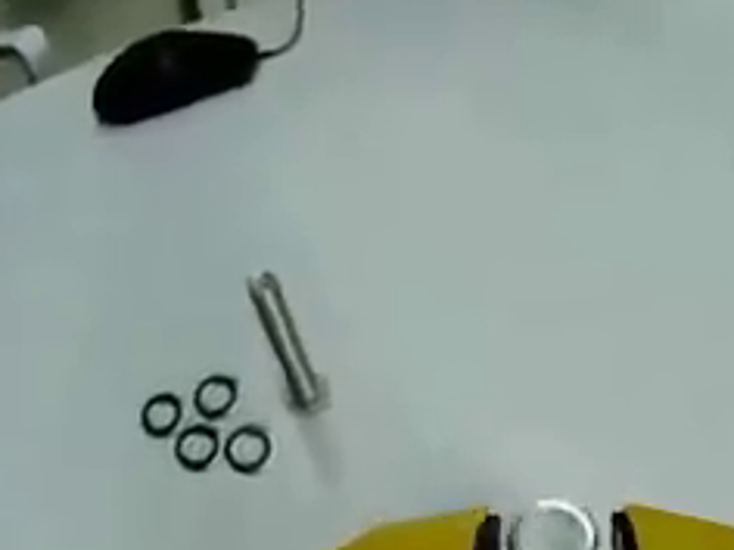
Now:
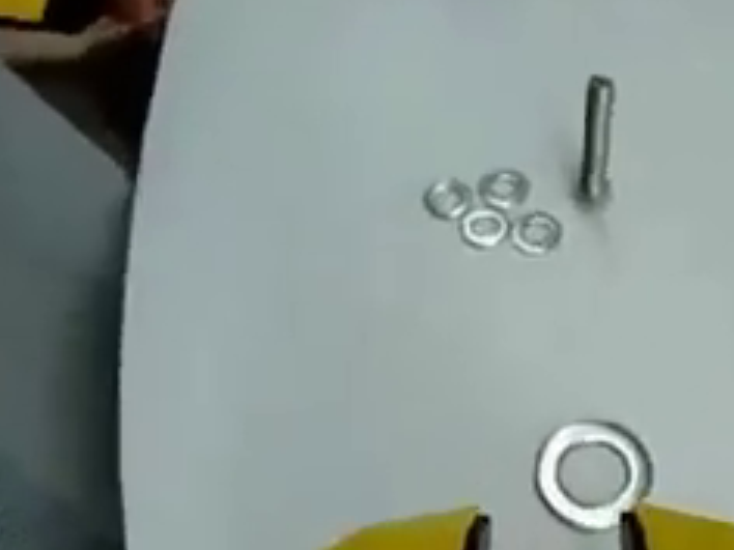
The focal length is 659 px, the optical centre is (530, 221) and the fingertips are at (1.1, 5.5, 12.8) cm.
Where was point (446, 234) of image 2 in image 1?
[165, 453]
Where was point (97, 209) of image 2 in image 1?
out of view
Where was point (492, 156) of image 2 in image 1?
[209, 361]
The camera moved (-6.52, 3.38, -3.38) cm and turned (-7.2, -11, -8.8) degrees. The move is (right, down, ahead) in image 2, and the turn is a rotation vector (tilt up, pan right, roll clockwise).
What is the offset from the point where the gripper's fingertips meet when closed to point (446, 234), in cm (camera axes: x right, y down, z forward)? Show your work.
Same point in image 1: (165, 453)
Lens distortion: too large to triangulate
Estimated depth ≈ 26.1 cm
Right of the camera = (x − centre x) × depth / focal length = (446 − 530) × 26.1 / 659 = -3.3 cm
Down from the camera = (y − centre y) × depth / focal length = (234 − 221) × 26.1 / 659 = 0.5 cm
From the fingertips = (right, down, depth) − fingertips = (-3.3, 0.5, 26.1) − (1.1, 5.5, 12.8) = (-4.4, -5.0, 13.3) cm
If I closed now, would that point be between the fingertips? no
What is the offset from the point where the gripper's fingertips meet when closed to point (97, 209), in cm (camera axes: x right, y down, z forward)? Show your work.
Same point in image 1: out of view, so can't triangulate
Estimated depth ≈ 26.3 cm
Right of the camera ≈ -20.5 cm
Down from the camera ≈ -0.5 cm
From the fingertips = (right, down, depth) − fingertips = (-20.5, -0.5, 26.3) − (1.1, 5.5, 12.8) = (-21.6, -6.0, 13.5) cm
If I closed now, would that point be between the fingertips? no
